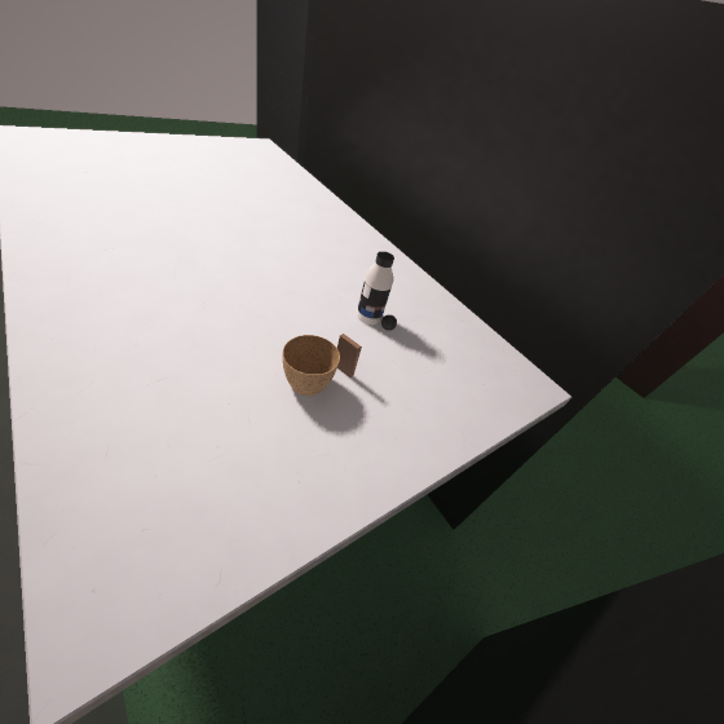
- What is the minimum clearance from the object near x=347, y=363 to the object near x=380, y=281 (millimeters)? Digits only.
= 123
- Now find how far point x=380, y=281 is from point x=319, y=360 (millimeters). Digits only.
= 174
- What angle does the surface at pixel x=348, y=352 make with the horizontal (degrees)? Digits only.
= 89
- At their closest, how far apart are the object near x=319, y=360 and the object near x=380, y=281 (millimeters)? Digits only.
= 147
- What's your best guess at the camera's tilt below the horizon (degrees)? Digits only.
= 44
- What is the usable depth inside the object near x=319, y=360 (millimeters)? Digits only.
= 59
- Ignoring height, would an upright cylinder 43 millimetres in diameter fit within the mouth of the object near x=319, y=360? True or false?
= True.
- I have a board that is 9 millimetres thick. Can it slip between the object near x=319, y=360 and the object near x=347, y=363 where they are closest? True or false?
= True.
